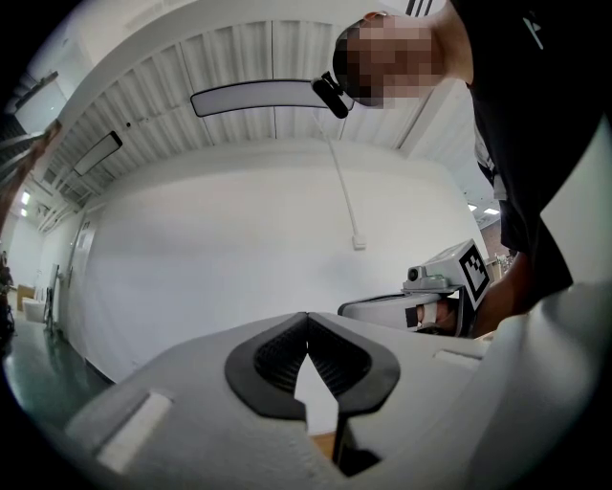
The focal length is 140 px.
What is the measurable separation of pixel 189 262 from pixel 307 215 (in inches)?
37.76

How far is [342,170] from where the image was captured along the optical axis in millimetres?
1338

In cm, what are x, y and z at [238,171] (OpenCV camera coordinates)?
(-65.2, -67.3, 122.9)

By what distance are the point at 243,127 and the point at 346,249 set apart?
1.683m

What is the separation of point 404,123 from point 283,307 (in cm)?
242.4

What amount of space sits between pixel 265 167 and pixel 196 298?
4.063 feet

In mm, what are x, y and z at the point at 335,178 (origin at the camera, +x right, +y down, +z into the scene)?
(270, -600, 1283)

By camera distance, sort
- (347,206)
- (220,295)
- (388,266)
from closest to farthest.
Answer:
(220,295) < (388,266) < (347,206)

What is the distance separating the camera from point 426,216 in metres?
1.238

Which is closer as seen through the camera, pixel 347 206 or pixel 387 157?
pixel 347 206

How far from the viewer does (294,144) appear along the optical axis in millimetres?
1453

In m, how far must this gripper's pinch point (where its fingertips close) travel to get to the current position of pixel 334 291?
0.856

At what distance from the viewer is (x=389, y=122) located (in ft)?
4.316

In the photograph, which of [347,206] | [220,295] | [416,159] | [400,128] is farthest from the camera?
[416,159]

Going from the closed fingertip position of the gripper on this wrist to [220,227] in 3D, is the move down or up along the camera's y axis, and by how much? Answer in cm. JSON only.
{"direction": "up", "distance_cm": 16.5}

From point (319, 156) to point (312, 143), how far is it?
0.900 ft

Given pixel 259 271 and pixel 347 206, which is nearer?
pixel 259 271

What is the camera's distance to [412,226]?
116.7 cm

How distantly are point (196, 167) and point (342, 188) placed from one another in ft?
5.118

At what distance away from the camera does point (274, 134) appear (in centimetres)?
143.1

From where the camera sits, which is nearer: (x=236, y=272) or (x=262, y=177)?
(x=236, y=272)

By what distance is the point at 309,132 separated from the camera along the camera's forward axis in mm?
1475

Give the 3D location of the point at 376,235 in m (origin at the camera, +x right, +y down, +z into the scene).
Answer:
(0.559, -0.048, 1.089)

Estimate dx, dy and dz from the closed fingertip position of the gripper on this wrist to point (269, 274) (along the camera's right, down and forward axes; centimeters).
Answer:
(-25.2, 15.9, 80.3)

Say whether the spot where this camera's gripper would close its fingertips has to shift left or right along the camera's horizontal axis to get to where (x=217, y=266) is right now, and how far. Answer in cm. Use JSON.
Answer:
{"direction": "left", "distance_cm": 62.3}

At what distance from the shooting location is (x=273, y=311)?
0.828 m

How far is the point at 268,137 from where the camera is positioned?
146.3 cm
